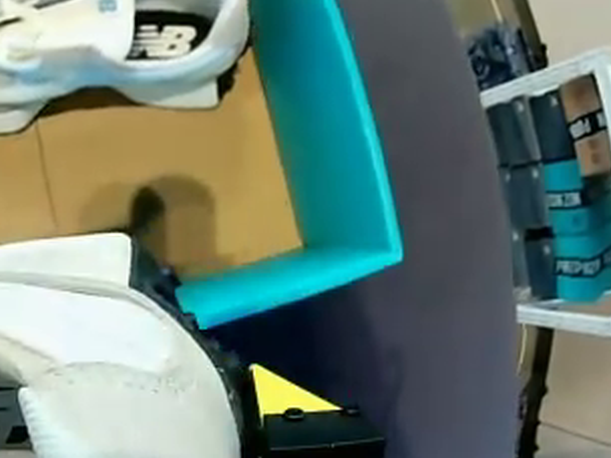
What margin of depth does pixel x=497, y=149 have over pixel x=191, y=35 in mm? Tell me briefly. Close to 1054 mm.
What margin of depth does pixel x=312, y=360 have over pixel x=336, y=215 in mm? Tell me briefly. Close to 73 mm.
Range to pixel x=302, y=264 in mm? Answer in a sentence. It's about 310 mm away.
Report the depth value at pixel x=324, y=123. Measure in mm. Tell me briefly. 311 mm, roughly.
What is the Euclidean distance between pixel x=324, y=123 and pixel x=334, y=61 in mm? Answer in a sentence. I get 50 mm.
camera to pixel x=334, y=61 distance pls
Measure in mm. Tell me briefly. Around 277 mm.
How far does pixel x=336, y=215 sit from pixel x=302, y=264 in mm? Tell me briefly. Around 49 mm.
